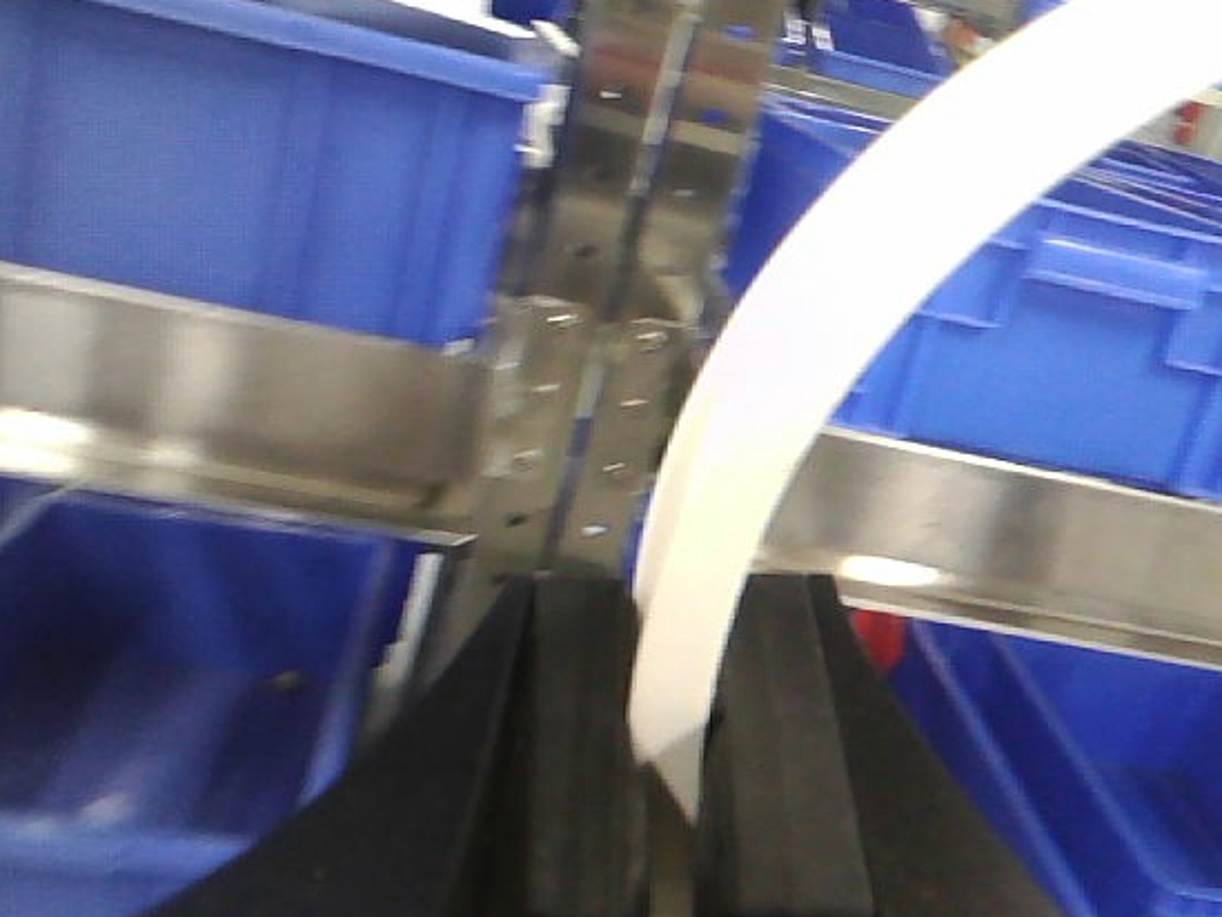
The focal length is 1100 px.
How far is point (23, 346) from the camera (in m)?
0.557
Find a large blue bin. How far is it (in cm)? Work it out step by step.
Position in the image: (172, 139)
Edges: (194, 296), (255, 2)
Size in the image = sqrt((255 - 194)^2 + (296 - 2)^2) = 300 px
Actual size ≈ 14.1 cm
Distance = focal length * actual size / size in the image = 1100 * 14.1 / 300 = 51.7 cm
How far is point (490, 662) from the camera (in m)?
0.096
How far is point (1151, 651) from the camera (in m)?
0.680
